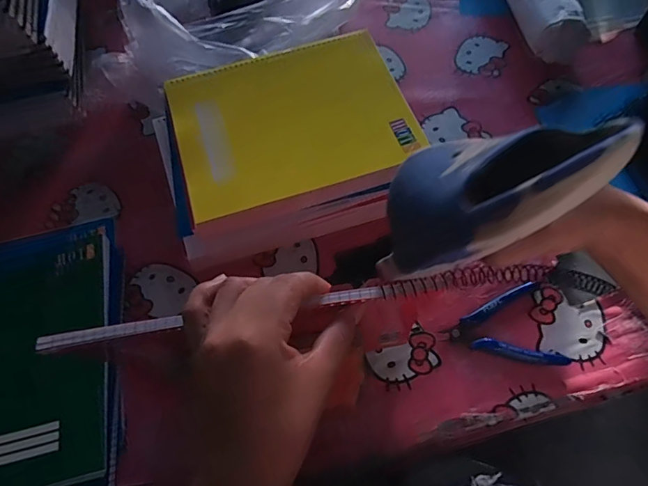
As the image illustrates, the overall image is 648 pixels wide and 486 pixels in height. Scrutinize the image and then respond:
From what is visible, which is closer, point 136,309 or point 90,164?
point 136,309

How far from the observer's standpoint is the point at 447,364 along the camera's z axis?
0.448m

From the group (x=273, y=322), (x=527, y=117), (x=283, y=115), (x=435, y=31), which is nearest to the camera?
(x=273, y=322)

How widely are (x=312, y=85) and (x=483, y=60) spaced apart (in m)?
0.307

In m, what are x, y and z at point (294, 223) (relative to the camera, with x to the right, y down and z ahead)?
(-0.034, -0.022, 0.506)

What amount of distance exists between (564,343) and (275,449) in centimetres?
35.7

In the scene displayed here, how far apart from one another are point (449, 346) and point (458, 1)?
556 mm

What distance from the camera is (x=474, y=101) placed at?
1.993 ft

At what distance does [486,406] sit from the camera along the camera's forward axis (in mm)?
431

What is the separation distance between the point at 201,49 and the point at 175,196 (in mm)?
195

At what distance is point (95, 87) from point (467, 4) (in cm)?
56.6

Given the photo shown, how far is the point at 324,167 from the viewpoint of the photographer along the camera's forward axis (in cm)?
46.1

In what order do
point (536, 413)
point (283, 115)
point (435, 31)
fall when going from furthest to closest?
point (435, 31) → point (283, 115) → point (536, 413)

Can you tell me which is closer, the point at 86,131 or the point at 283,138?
the point at 283,138

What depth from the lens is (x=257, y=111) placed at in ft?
1.584

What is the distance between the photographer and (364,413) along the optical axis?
16.80 inches

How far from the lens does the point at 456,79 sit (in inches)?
24.78

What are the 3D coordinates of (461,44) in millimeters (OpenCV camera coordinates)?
(204, -295, 658)

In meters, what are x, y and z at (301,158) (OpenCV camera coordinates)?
(-0.024, -0.089, 0.466)

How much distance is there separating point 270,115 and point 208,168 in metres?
0.089

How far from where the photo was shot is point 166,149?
51.4 centimetres

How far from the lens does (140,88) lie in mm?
583

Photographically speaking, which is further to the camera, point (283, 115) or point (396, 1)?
point (396, 1)
